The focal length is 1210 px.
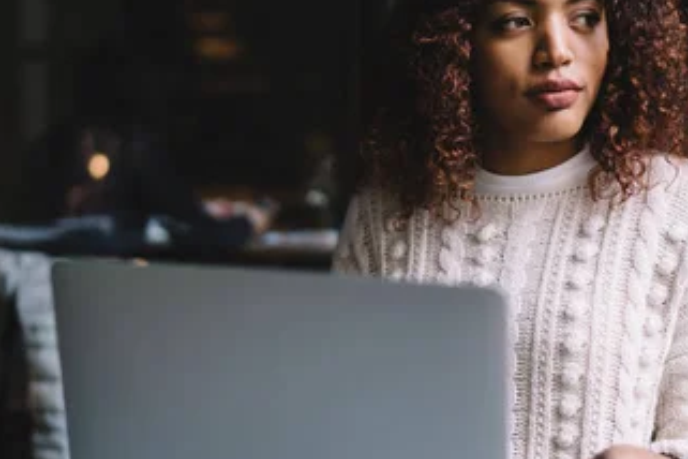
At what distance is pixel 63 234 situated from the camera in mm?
3597

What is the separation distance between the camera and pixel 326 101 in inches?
152

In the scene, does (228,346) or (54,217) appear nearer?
(228,346)

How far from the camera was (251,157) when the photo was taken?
3.87 meters

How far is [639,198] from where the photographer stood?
146cm

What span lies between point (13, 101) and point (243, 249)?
3.07 ft

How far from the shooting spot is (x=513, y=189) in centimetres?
152

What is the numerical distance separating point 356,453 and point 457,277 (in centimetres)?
70

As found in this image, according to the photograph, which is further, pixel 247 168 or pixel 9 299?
pixel 247 168

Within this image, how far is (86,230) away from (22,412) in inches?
32.8

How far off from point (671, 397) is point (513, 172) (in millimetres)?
348

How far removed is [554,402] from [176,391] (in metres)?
0.66

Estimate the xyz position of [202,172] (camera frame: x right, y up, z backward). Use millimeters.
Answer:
(-446, 179, -3887)

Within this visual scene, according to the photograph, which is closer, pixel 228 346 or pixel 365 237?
pixel 228 346

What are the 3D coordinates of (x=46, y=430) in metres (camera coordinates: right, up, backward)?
(-0.66, -0.45, -2.74)

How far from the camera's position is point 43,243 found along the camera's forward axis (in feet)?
11.7

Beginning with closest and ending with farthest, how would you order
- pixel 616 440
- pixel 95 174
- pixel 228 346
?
1. pixel 228 346
2. pixel 616 440
3. pixel 95 174

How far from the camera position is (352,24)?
3816mm

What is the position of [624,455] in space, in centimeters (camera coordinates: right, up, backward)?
(24, -19, -102)

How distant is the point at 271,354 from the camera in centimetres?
83

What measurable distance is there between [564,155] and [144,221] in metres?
2.38

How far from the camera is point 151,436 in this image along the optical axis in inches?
35.1

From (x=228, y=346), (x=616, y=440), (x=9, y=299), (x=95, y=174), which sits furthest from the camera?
(x=95, y=174)
